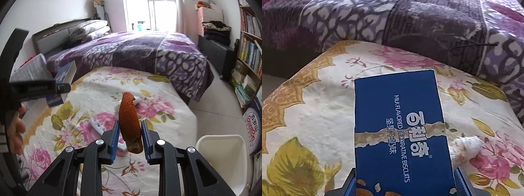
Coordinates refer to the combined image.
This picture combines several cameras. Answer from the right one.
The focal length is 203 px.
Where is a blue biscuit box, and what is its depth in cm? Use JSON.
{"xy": [400, 148], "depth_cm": 11.1}
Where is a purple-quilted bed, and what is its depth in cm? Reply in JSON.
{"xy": [412, 11], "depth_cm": 47.7}
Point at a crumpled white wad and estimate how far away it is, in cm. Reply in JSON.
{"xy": [466, 147], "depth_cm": 29.6}
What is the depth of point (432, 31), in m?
0.470
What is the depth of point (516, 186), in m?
0.289
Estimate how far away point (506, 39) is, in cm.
45.2
